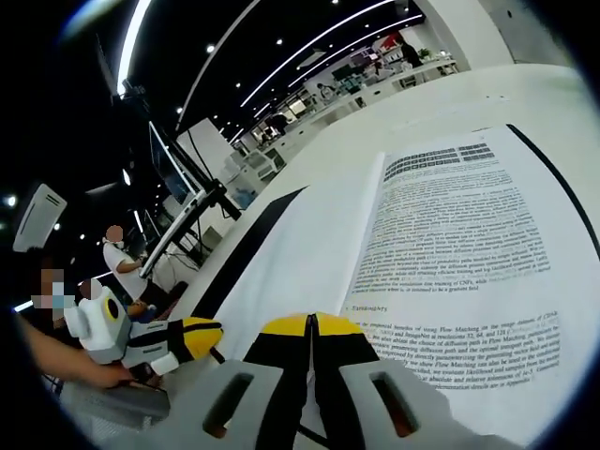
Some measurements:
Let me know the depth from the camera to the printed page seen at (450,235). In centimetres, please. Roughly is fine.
Maybe 10 cm.
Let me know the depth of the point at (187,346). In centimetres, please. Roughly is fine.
The point at (187,346) sits about 15 cm away.
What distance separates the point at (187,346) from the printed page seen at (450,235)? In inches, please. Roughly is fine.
Best guess: 10 in.
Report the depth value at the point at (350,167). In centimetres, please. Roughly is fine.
Depth: 32 cm.
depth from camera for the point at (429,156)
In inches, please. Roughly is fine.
About 7 in.
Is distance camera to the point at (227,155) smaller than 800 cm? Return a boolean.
True
